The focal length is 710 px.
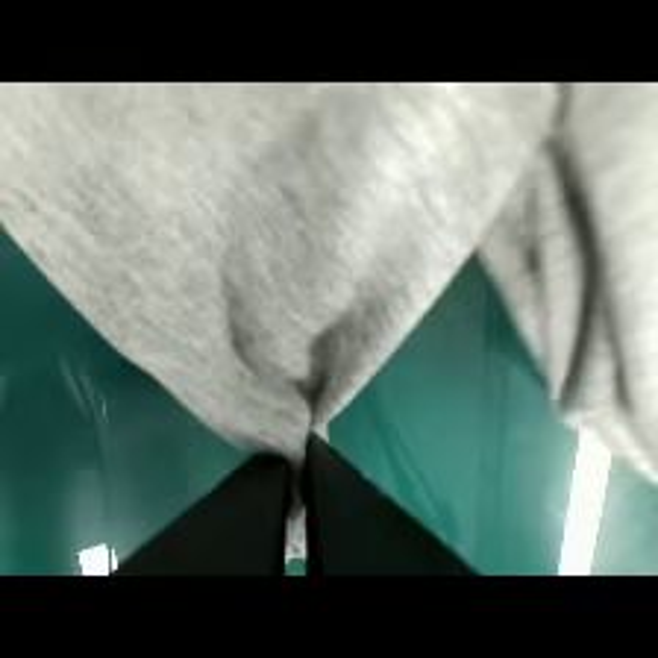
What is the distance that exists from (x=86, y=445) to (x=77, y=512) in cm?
2.1

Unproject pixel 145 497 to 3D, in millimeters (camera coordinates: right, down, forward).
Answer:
(-43, 42, 190)

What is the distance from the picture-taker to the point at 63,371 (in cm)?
16.9

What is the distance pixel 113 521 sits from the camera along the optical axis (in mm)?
191

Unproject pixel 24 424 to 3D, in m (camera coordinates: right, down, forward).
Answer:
(-0.069, 0.021, 0.173)

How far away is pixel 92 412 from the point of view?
175 millimetres

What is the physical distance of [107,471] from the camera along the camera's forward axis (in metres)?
0.18

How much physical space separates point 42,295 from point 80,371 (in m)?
0.02

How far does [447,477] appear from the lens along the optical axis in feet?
0.72

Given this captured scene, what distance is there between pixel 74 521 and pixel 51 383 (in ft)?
0.14

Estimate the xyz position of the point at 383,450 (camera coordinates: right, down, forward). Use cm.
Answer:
(2.2, 3.3, 20.7)

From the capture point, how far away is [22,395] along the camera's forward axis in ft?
0.56

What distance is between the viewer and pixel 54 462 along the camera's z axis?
0.18 m

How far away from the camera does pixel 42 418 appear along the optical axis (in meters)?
0.17

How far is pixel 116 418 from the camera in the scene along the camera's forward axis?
17.8cm
